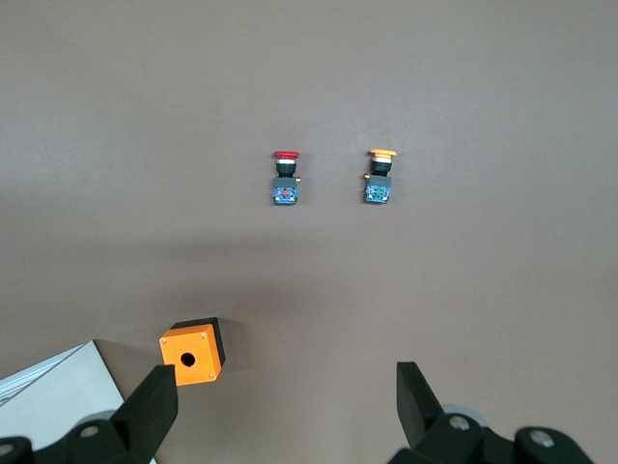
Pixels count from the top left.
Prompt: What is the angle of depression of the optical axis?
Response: 82 deg

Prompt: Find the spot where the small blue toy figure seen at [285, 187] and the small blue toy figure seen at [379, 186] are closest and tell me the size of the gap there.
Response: 9.5 cm

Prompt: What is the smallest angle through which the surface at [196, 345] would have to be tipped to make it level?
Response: 1 deg

